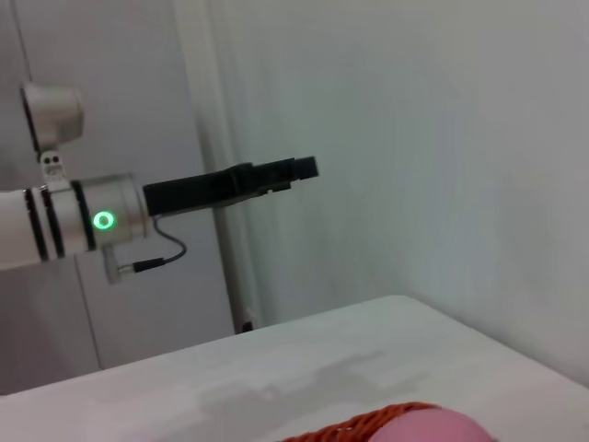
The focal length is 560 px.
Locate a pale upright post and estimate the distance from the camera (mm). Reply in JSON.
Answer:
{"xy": [241, 241], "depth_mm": 1488}

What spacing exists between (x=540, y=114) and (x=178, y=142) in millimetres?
1012

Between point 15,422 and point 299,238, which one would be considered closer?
point 15,422

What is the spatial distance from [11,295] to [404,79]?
3.228 ft

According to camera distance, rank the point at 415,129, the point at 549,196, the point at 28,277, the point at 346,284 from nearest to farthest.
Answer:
the point at 549,196 < the point at 415,129 < the point at 346,284 < the point at 28,277

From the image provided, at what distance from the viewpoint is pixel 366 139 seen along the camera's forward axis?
30.98 inches

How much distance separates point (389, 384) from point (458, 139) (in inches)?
10.71

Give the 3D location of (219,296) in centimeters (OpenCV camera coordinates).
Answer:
(-21.3, 19.6, 146.2)

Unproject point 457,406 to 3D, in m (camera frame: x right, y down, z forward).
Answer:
(0.142, 0.166, 0.506)

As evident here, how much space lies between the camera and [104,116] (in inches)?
50.52

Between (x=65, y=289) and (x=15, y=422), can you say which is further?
(x=65, y=289)

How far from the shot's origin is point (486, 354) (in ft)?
1.923

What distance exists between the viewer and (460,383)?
0.543 m

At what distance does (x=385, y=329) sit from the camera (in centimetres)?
68.3

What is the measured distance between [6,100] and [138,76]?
0.284 metres

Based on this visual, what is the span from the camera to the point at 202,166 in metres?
1.406

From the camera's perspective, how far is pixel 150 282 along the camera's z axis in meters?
1.369

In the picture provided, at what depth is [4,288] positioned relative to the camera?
1.211m
